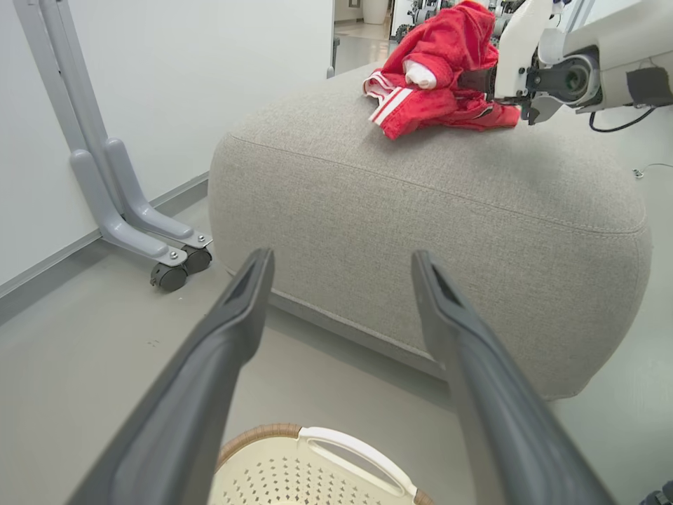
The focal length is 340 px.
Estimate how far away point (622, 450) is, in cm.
46.1
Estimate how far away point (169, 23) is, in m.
0.69
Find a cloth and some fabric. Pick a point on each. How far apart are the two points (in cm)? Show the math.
Cloth: pixel (446, 50), depth ≈ 37.1 cm
Fabric: pixel (514, 200), depth ≈ 34.2 cm
Difference across the image ≈ 17.8 cm
Depth difference = 37.1 - 34.2 = 2.9 cm
Distance = sqrt(difference across the image^2 + depth difference^2) = sqrt(17.8^2 + 2.9^2) = 18.0 cm
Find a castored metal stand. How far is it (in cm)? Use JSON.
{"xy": [99, 158], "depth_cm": 64.0}
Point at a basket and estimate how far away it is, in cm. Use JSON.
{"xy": [277, 468], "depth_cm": 35.2}
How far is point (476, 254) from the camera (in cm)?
34.8
